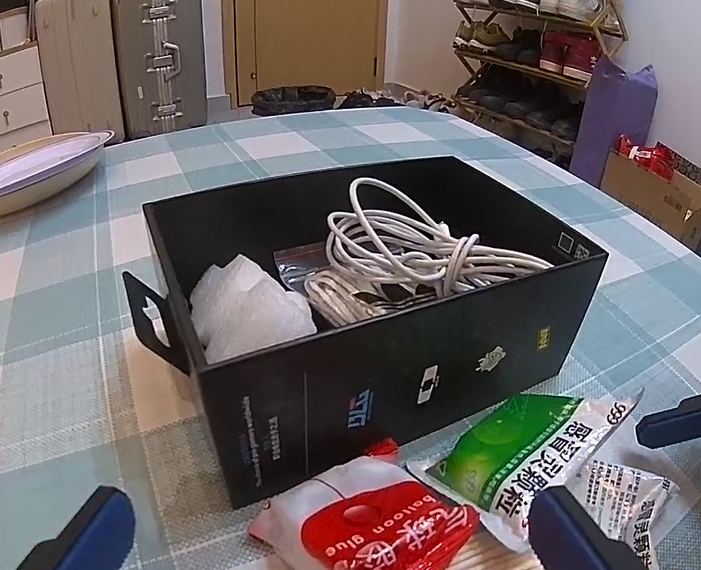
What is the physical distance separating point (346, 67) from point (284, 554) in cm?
273.6

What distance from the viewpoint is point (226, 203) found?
8.57 inches

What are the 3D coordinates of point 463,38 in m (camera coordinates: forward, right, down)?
(1.675, 0.453, -1.002)

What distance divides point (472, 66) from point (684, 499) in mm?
2112

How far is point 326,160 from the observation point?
461 mm

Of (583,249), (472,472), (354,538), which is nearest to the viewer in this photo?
(354,538)

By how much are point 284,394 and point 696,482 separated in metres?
0.203

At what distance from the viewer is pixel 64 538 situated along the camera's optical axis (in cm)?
7.1

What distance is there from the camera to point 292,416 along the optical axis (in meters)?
0.142

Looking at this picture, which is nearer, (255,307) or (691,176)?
(255,307)

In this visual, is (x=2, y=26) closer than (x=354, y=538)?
No

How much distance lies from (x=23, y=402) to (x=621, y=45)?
1.825 metres

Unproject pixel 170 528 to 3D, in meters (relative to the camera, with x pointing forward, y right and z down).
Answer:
(0.147, -0.067, 0.088)

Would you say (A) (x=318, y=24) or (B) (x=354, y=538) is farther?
(A) (x=318, y=24)

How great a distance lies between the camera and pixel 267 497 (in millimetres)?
161

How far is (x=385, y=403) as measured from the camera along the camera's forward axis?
163 millimetres

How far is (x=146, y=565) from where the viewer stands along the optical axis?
13.3cm

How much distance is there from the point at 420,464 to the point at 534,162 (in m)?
0.451

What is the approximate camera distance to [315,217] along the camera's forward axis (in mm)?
247

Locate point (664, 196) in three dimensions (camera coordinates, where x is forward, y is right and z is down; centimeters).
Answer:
(106.6, 85.3, -27.2)

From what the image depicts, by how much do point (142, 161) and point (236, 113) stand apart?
6.330 feet

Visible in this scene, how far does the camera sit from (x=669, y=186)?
1045 millimetres

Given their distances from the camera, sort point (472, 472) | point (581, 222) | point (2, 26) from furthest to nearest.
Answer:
point (2, 26), point (581, 222), point (472, 472)
